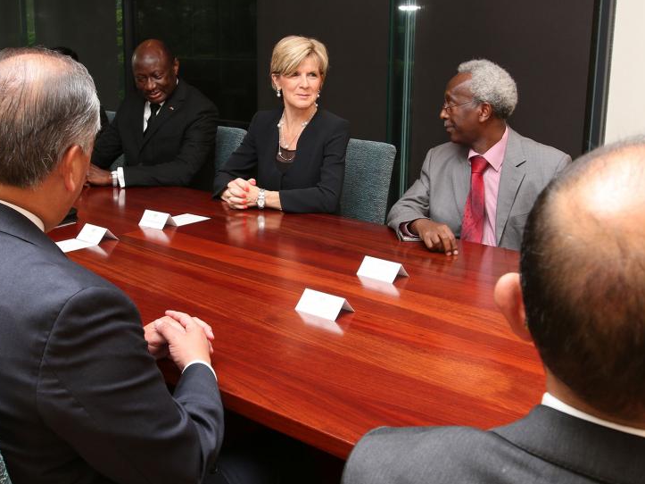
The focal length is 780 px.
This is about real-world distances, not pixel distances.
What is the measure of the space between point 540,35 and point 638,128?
82 cm

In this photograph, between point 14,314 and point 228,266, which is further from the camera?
point 228,266

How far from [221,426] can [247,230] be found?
160 cm

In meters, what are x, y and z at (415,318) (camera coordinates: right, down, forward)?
(0.23, 0.19, 1.98)

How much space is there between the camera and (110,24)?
22.0 feet

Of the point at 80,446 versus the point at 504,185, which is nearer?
the point at 80,446

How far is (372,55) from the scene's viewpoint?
5071 mm

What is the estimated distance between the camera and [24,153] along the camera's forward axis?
1316mm

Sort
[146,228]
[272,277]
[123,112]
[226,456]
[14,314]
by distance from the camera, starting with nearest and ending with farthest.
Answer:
[14,314] → [226,456] → [272,277] → [146,228] → [123,112]

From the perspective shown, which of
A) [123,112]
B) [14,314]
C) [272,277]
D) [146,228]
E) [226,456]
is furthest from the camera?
[123,112]

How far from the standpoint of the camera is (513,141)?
3.14 metres

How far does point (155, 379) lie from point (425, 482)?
58cm

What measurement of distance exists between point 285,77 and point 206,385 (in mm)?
2445

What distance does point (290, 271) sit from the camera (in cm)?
240

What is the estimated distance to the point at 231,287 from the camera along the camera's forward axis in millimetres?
2245

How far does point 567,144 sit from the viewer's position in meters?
4.70

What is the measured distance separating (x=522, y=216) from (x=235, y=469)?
5.70 feet

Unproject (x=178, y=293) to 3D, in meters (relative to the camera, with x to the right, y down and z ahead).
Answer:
(-0.41, 0.15, 2.20)

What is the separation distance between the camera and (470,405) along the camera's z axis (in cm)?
149

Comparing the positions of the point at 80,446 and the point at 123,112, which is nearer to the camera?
the point at 80,446

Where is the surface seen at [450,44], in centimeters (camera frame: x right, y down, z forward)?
(79, -122, 484)

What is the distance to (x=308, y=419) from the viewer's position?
144 centimetres

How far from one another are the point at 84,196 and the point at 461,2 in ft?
8.48
